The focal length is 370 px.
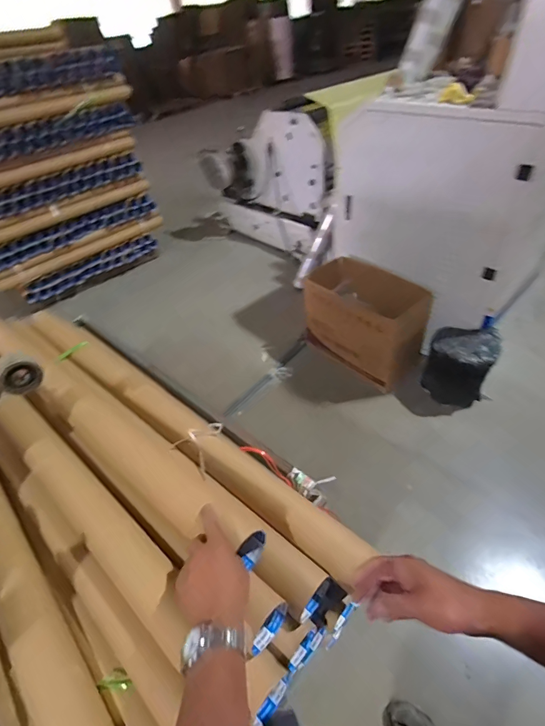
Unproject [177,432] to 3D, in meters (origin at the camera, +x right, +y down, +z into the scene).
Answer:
(-0.214, 0.155, 0.838)

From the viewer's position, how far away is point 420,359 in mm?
2009

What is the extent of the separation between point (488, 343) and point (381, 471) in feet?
2.421

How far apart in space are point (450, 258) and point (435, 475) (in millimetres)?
927

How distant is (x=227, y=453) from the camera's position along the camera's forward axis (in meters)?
0.764

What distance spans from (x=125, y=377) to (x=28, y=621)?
54.6 centimetres

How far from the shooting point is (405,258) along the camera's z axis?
5.873 ft

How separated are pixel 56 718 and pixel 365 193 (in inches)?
78.81

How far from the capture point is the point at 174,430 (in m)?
0.841

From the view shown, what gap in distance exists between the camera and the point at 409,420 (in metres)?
1.680

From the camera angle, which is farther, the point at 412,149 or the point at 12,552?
the point at 412,149

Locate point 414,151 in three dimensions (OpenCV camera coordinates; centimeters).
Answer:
(57.8, -86.3, 152.6)

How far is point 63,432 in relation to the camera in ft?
2.906

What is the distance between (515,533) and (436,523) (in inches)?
10.17

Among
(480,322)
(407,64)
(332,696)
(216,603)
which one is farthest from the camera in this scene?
(407,64)

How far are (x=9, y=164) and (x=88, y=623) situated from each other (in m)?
2.636

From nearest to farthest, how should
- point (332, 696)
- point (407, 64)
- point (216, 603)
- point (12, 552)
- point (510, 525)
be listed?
point (216, 603)
point (12, 552)
point (332, 696)
point (510, 525)
point (407, 64)

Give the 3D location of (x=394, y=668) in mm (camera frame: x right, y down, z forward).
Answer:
(391, 982, 1203)

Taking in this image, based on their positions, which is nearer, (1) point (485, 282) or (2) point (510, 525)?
(2) point (510, 525)

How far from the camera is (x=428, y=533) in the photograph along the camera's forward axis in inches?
57.40

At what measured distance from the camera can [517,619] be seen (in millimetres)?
376

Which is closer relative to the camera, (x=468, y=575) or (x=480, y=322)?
(x=468, y=575)

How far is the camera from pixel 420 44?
1885 millimetres
